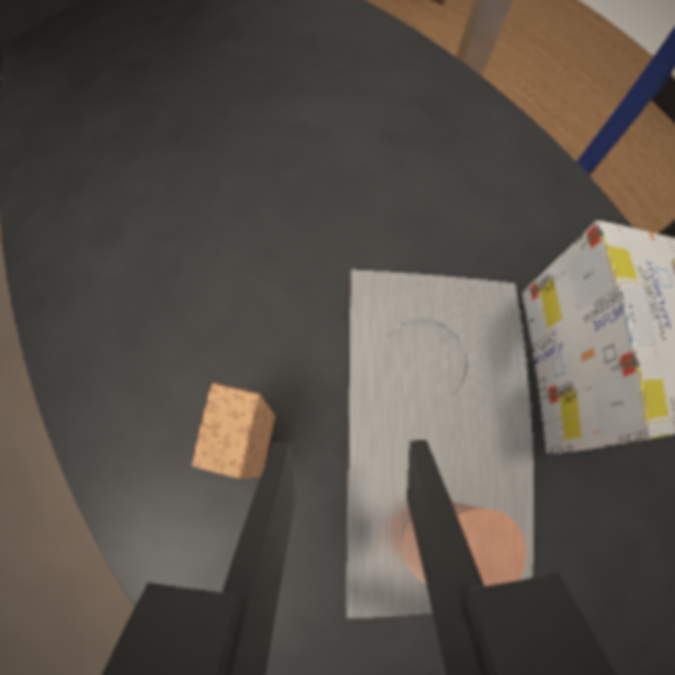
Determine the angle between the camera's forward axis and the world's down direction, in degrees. 20 deg
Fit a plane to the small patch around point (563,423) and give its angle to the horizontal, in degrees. 90 deg
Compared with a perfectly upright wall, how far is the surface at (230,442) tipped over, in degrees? 90 deg
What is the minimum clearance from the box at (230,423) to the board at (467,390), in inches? 1.6 in
